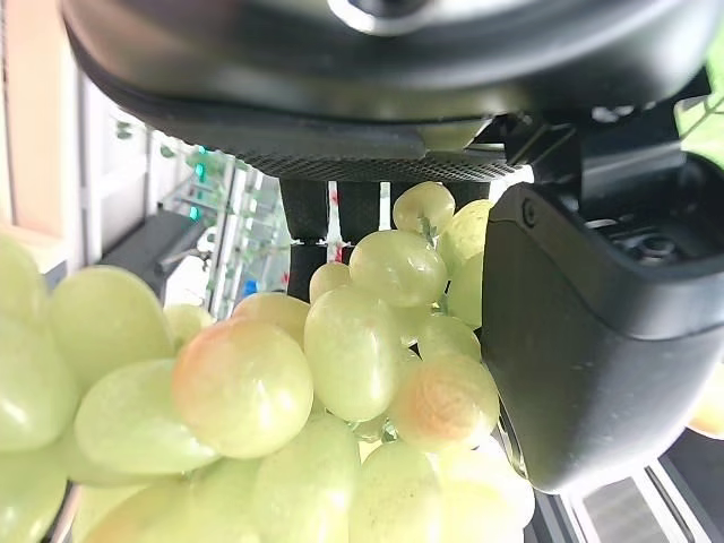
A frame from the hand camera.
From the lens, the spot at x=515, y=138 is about 6.0cm away.
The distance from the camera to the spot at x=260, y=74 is 4.7cm.
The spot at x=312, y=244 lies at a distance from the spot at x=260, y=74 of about 9.8cm.
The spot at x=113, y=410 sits 6.8cm from the camera.
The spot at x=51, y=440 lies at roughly 7.3cm from the camera.
